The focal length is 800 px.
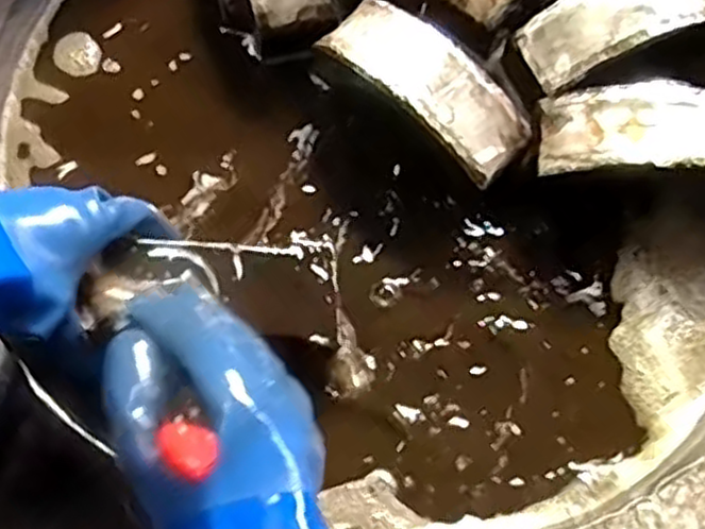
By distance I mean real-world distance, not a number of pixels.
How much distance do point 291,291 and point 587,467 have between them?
0.228 meters

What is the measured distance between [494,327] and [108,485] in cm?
47.6

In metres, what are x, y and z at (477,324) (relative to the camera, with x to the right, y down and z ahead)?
(0.089, 0.043, 0.571)

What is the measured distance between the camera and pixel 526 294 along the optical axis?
57.8 cm

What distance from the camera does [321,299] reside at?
0.536 metres

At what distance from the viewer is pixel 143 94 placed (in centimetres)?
60.9

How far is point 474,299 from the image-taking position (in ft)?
1.887

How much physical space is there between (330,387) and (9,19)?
1.228 ft

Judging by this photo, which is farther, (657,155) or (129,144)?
(129,144)

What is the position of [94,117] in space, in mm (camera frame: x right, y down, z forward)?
(-199, -113, 605)

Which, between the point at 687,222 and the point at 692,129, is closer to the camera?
the point at 692,129

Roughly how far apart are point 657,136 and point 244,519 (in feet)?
1.204

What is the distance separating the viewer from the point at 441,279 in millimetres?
577

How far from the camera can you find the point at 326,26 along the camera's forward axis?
0.589 metres

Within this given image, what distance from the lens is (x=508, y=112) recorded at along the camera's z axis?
21.92 inches

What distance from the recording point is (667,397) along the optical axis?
547mm

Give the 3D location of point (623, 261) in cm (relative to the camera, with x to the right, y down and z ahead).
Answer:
(19.5, -0.2, 58.8)

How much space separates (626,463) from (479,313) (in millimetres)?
137

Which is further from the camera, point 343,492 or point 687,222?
point 687,222

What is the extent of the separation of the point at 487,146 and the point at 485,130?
11 millimetres

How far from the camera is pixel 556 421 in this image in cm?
55.2
